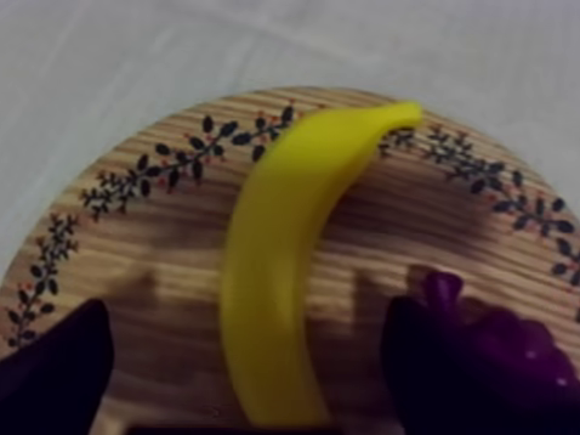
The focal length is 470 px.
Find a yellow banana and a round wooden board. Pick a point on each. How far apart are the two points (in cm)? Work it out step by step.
Yellow banana: at (280, 267), depth ≈ 16.6 cm
Round wooden board: at (148, 232), depth ≈ 19.9 cm
Offset in the image plane ≈ 5.7 cm
Depth offset = 19.9 − 16.6 = 3.3 cm
Straight-line distance = √(offset in the image plane² + depth offset²) = √(5.7² + 3.3²) = 6.6 cm
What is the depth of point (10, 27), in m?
0.239
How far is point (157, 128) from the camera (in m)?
0.204
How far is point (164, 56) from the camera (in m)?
0.221
